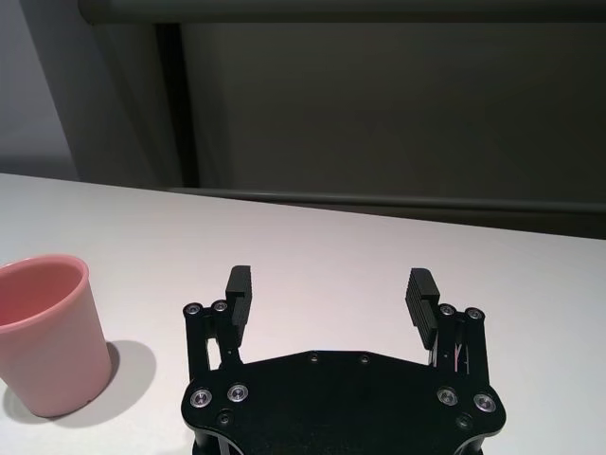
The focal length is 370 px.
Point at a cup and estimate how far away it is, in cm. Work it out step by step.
Pixel: (55, 365)
Edge pixels: (28, 259), (65, 412)
Apparent span = sqrt((65 - 28)^2 + (412 - 259)^2) = 157 px
Physical span ≈ 9.9 cm
Depth = focal length * physical span / apparent span = 370 * 9.9 / 157 = 23.3 cm
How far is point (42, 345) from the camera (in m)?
0.20
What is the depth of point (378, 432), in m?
0.10
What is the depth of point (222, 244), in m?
0.41
